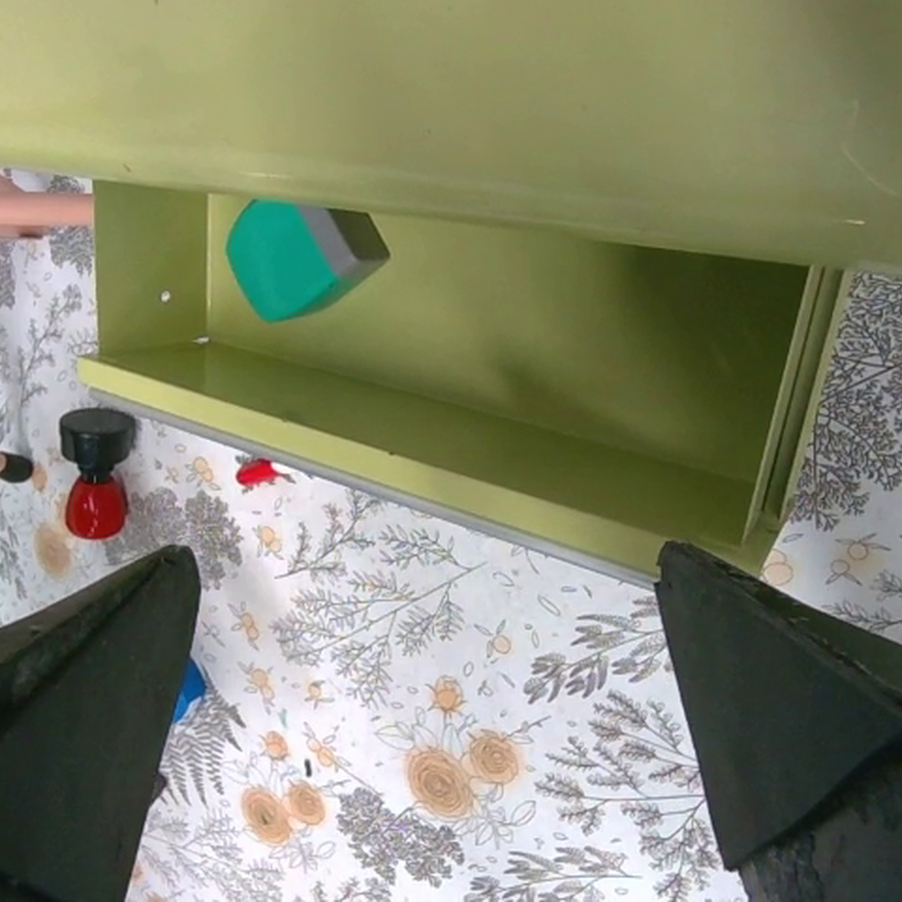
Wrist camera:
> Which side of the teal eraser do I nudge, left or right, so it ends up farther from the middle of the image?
right
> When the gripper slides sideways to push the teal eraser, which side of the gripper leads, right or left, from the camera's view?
left
